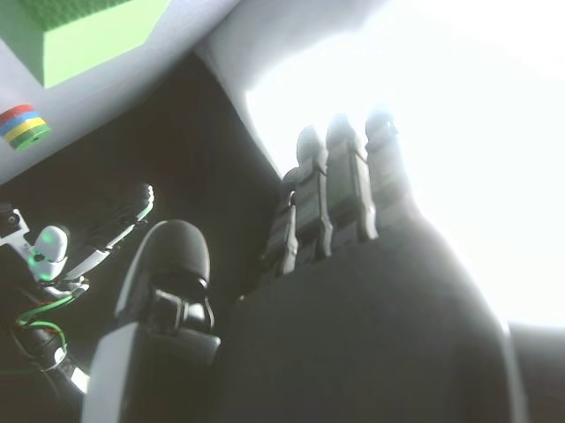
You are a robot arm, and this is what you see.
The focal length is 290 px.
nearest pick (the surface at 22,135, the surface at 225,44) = the surface at 22,135
